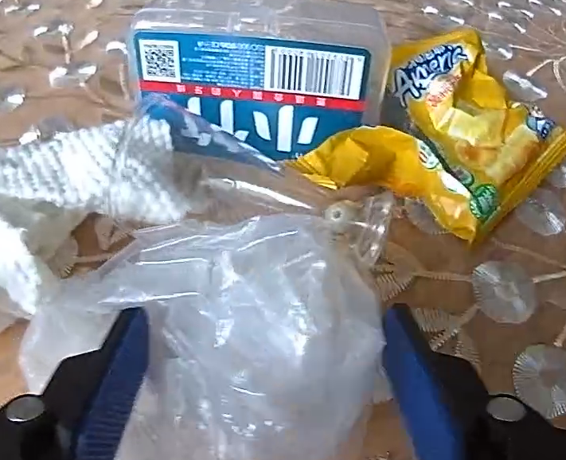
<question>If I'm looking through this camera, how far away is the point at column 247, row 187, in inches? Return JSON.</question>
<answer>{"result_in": 6.5}</answer>
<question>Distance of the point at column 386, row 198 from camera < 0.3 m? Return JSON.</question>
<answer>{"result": true}</answer>
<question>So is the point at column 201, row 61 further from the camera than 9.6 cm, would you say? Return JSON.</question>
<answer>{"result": true}</answer>
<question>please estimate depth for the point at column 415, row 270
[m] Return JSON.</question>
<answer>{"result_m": 0.152}</answer>
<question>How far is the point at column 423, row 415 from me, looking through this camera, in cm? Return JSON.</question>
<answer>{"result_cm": 8.8}</answer>
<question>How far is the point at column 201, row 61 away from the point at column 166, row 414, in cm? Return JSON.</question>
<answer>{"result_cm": 10.2}</answer>
